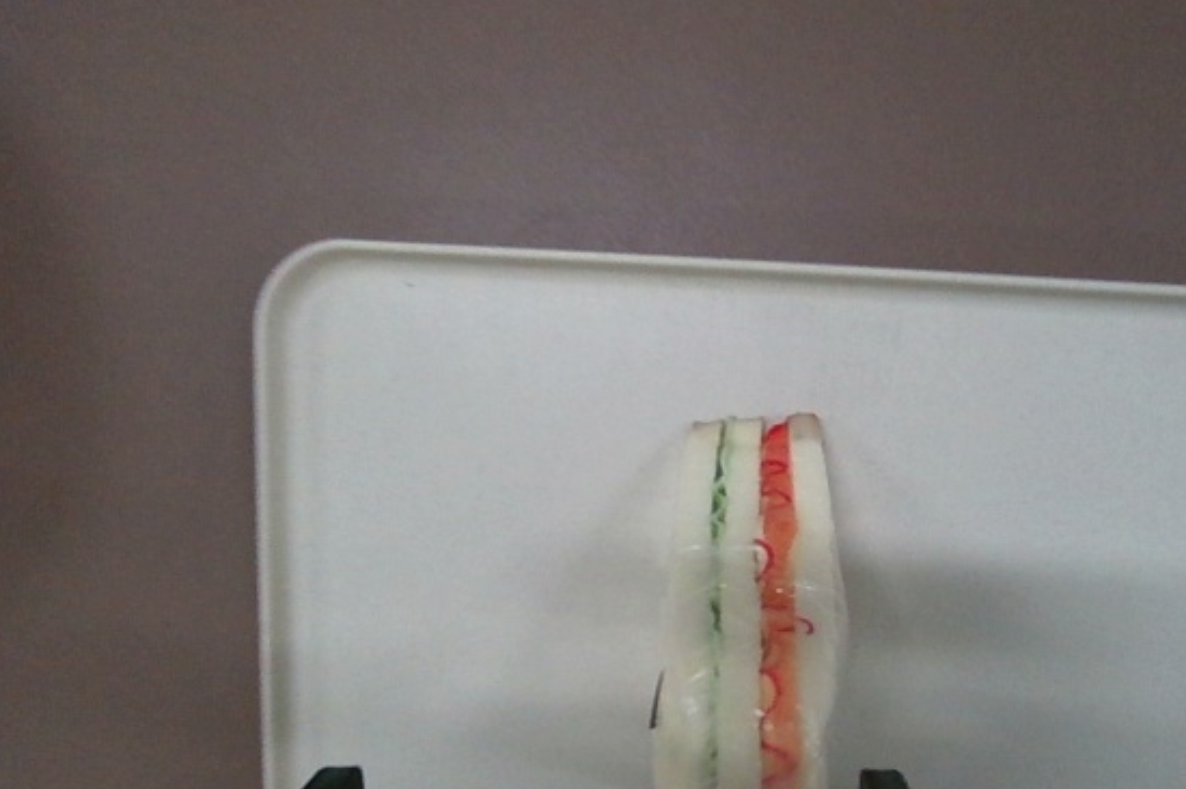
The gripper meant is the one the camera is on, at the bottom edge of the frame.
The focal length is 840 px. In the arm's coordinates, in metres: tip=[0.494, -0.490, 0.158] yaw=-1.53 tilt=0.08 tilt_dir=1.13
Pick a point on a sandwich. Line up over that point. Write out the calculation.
Sandwich: pixel (749, 649)
Spot straight below the gripper: (658, 655)
Gap right in the image ≈ 0.026 m
Gap up in the image ≈ 0.004 m
Image right, in the arm's axes = (cos(yaw), sin(yaw)) = (cos(-1.53), sin(-1.53)) = (0.041, -0.999)
Image up, in the arm's axes = (-sin(yaw), cos(yaw)) = (0.999, 0.041)
Move = gap right · image right + gap up · image up = 0.026 · (0.041, -0.999) + 0.004 · (0.999, 0.041) = (0.005, -0.026) m
Target = tip + move = (0.494, -0.490) + (0.005, -0.026) = (0.499, -0.516) m
Length of the move = √(0.005² + (-0.026)²) = 0.026 m
Lined up before the move (within 0.02 m)? 0.026 ≥ 0.02, so no
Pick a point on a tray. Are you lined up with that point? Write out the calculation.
Tray: pixel (417, 524)
Spot straight below the gripper: (658, 655)
Gap right in the image ≈ -0.097 m
Gap up in the image ≈ 0.030 m
Image right, in the arm's axes = (cos(yaw), sin(yaw)) = (cos(-1.53), sin(-1.53)) = (0.041, -0.999)
Image up, in the arm's axes = (-sin(yaw), cos(yaw)) = (0.999, 0.041)
Move = gap right · image right + gap up · image up = -0.097 · (0.041, -0.999) + 0.030 · (0.999, 0.041) = (0.026, 0.098) m
Target = tip + move = (0.494, -0.490) + (0.026, 0.098) = (0.520, -0.392) m
Length of the move = √(0.026² + 0.098²) = 0.101 m
Lined up (within 0.02 m)? 0.101 ≥ 0.02, so no
